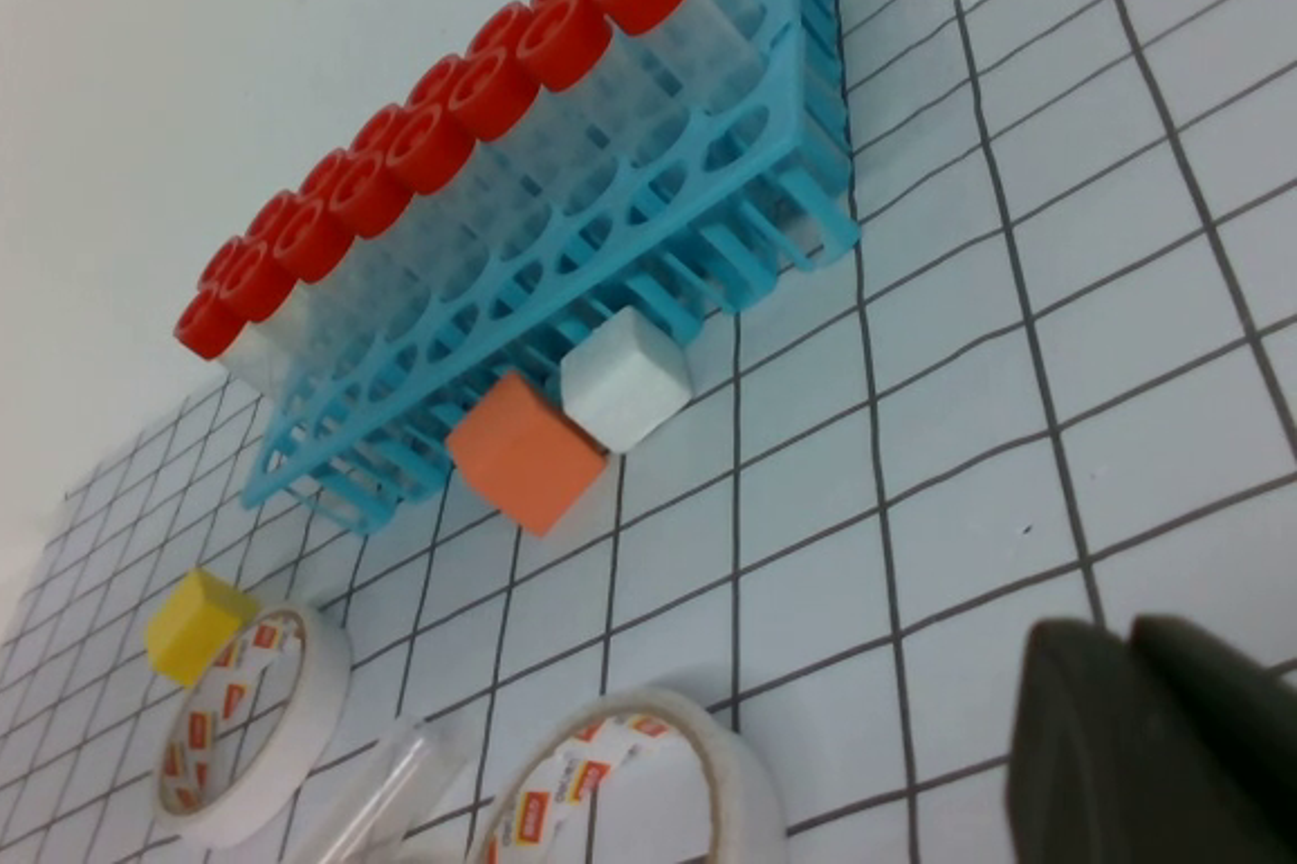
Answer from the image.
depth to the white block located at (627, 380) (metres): 0.43
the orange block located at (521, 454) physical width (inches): 2
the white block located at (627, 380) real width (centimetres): 4
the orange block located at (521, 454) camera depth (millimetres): 434
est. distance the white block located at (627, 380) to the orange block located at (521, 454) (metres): 0.04
